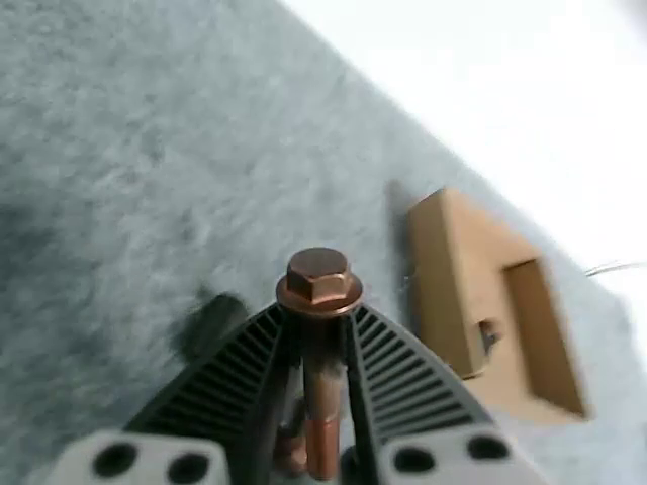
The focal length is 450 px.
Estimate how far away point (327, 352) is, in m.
0.109
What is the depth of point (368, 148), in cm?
39.1
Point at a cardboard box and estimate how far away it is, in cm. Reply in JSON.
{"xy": [481, 282], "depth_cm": 40.7}
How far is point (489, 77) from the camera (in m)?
0.443
